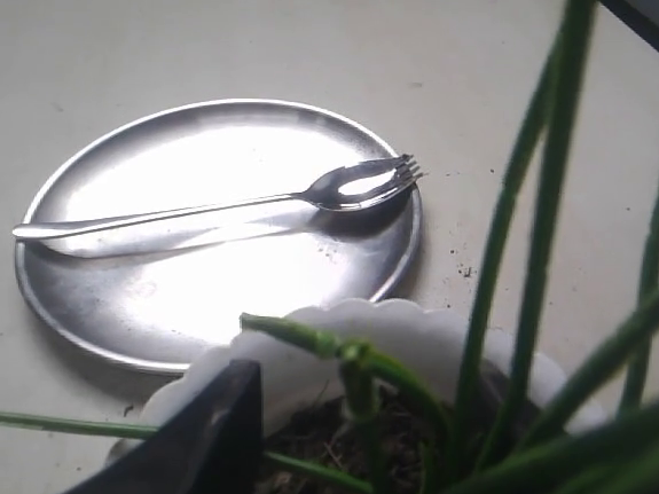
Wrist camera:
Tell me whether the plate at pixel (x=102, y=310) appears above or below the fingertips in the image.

Above

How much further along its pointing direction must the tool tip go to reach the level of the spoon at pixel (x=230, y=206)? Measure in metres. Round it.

0.21 m

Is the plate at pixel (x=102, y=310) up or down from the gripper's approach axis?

Down

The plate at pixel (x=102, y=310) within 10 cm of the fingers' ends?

No

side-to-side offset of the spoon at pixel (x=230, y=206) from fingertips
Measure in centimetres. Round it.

7 cm left

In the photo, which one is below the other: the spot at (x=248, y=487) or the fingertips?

The spot at (x=248, y=487)

